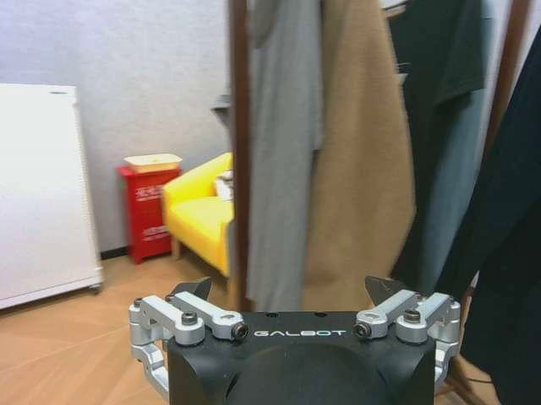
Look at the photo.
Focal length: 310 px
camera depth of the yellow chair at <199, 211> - 179 centimetres
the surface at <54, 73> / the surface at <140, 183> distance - 74 centimetres
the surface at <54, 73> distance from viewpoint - 164 centimetres
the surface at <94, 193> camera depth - 189 centimetres
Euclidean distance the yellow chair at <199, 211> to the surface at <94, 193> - 70 centimetres
